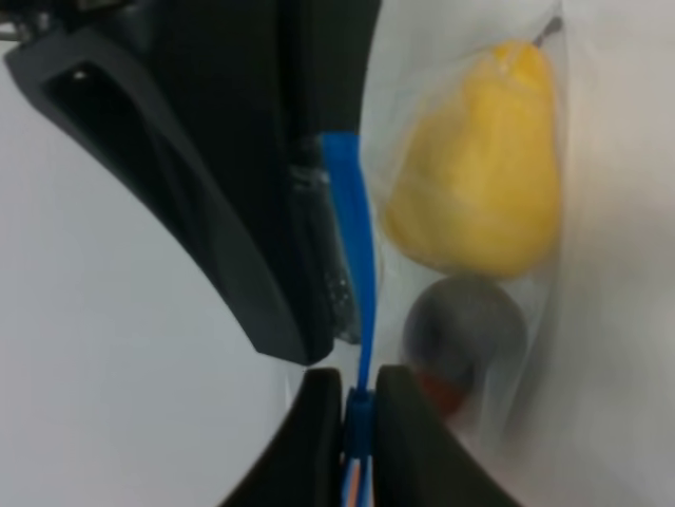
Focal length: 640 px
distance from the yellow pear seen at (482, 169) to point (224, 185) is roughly 12.2 centimetres
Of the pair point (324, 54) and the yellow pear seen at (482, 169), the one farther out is the yellow pear seen at (482, 169).
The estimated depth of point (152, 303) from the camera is 48.3 centimetres.
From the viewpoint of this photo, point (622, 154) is 23.5 centimetres away.
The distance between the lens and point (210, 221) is 12.2 centimetres.
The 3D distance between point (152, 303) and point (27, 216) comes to 10.5 centimetres.
